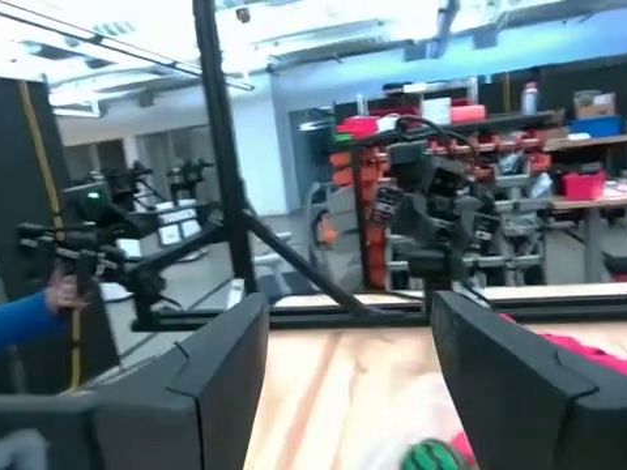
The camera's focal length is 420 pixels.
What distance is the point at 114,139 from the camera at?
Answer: Approximately 461.6 cm.
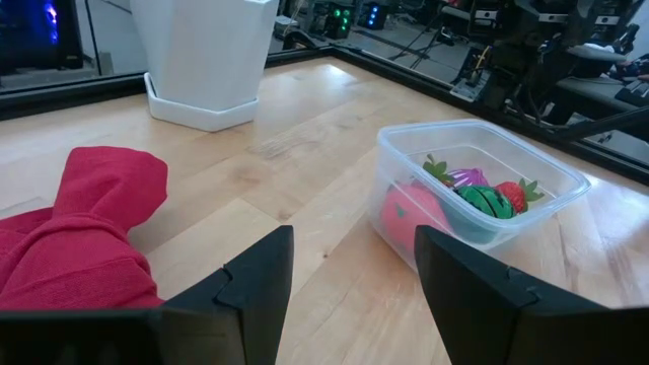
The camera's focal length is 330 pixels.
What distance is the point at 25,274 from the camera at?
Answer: Approximately 13.4 cm.
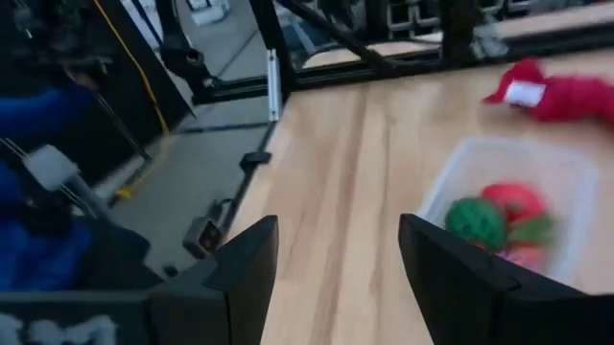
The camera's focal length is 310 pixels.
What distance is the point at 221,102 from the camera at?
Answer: Approximately 79.5 cm.
